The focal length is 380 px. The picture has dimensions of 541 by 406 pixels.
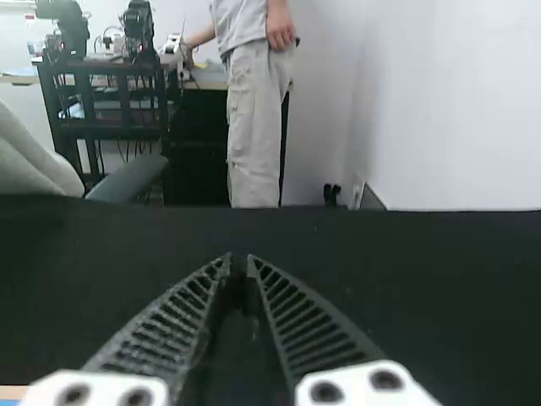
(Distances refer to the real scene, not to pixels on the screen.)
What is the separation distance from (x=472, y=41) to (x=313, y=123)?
0.805 meters

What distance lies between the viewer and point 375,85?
145.2 cm

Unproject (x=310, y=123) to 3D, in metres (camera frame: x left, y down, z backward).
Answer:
(-0.193, -0.314, -1.646)

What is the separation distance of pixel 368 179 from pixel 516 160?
785 mm

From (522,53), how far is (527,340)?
651 mm

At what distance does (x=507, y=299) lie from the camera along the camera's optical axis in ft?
1.088

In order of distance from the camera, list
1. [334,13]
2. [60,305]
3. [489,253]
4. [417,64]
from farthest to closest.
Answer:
[334,13] > [417,64] > [489,253] > [60,305]

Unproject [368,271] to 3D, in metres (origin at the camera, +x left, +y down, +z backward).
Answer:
(-0.097, 0.071, -0.365)

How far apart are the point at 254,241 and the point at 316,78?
1.299m

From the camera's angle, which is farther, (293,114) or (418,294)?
(293,114)

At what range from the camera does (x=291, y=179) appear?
68.98 inches

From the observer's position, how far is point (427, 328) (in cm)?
30.3

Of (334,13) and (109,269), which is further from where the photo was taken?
(334,13)

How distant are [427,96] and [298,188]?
0.791 m

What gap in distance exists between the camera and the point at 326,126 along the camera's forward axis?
1649mm

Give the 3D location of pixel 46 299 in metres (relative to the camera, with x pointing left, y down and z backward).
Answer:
(0.184, 0.087, -0.325)

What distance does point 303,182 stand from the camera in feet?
5.761

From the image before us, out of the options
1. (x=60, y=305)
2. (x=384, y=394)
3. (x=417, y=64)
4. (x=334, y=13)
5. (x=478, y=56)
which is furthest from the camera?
(x=334, y=13)

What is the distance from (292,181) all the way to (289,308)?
1663 millimetres

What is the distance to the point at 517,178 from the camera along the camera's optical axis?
28.84 inches

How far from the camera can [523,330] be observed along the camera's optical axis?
0.301 m

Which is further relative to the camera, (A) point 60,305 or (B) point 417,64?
(B) point 417,64

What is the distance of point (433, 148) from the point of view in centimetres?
103.9
